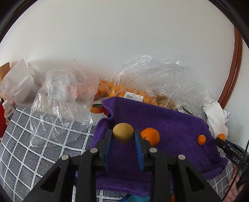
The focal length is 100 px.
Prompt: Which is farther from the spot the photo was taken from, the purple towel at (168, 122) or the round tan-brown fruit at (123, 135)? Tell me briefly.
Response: Probably the purple towel.

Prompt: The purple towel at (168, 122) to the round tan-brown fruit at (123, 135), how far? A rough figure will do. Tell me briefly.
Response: They're about 202 mm apart.

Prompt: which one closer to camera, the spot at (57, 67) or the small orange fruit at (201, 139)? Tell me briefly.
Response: The small orange fruit at (201, 139) is the nearer one.

